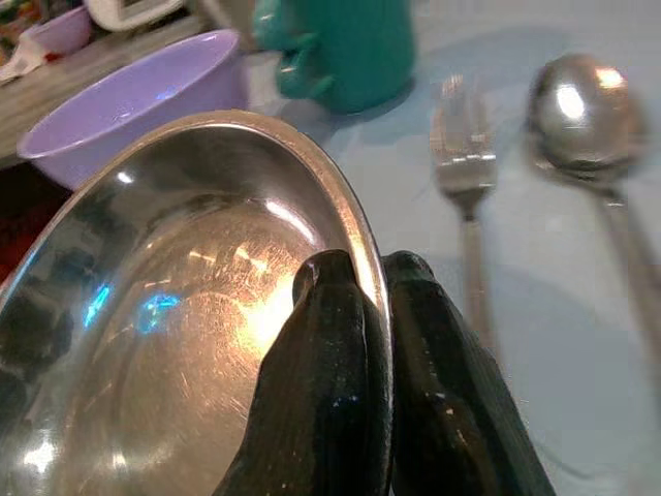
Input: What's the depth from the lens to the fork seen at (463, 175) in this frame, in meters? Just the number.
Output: 0.161
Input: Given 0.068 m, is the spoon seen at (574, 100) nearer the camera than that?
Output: nope
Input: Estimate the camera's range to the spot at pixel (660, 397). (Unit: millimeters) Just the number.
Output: 99
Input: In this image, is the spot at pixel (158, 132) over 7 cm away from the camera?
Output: yep
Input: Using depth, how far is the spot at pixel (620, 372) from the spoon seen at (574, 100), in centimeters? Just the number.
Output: 9.8
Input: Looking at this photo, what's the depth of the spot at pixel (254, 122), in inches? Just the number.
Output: 4.5
